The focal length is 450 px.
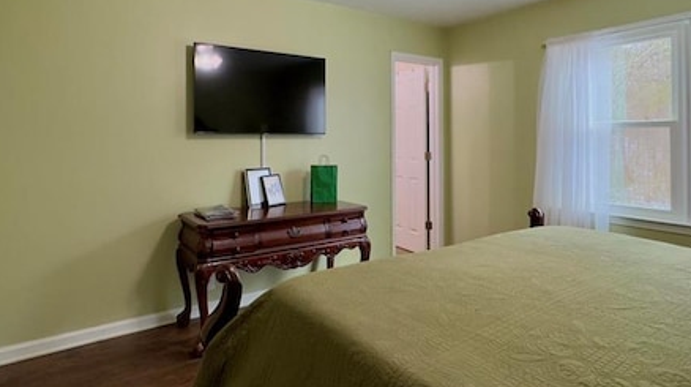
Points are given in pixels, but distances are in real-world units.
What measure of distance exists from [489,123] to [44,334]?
3909mm

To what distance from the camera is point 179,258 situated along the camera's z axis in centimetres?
292

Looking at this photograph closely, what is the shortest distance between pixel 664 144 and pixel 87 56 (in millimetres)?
3878

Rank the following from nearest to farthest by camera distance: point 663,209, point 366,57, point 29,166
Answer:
point 29,166 < point 663,209 < point 366,57

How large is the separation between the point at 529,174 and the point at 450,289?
2.80 m

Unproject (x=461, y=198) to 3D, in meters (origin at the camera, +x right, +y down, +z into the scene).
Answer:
(1.13, 0.05, 4.59)

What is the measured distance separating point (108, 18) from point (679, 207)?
395 centimetres

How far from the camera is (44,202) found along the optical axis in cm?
250

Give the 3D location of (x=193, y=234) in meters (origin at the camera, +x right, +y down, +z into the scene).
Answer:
(-0.98, 0.26, 2.76)

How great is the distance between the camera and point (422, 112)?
4.81 metres

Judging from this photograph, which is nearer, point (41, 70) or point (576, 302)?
point (576, 302)

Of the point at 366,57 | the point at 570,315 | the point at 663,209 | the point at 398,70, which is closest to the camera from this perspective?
the point at 570,315

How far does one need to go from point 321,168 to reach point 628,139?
226 centimetres

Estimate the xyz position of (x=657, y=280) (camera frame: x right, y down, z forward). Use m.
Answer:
(1.11, 0.31, 1.73)

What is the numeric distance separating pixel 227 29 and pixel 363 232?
1.81 meters

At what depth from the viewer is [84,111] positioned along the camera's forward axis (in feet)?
8.53

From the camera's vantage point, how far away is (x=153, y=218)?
292 centimetres

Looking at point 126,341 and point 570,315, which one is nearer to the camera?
point 570,315

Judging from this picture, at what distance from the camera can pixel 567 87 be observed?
3.63 meters

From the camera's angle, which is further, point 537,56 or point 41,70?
point 537,56

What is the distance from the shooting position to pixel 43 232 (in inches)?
98.5

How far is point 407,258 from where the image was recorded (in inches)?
77.6

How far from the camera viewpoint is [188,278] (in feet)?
9.81
